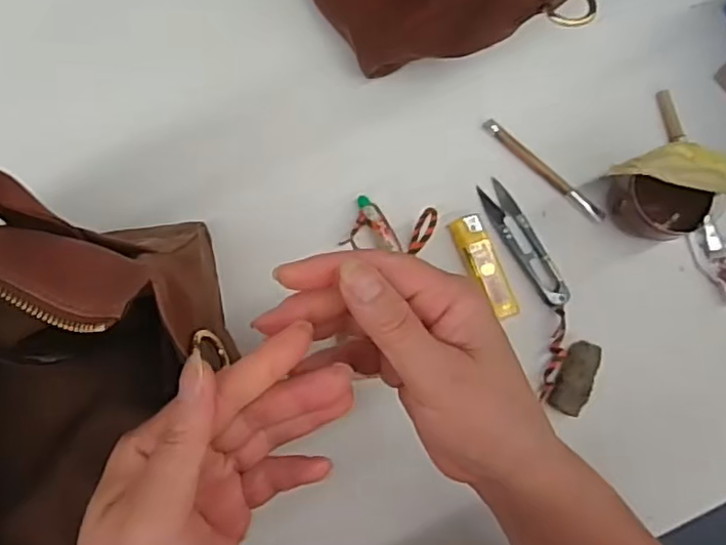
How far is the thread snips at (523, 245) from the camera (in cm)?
47.5
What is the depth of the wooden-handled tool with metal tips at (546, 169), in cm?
48.1
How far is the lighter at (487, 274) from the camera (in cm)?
47.0
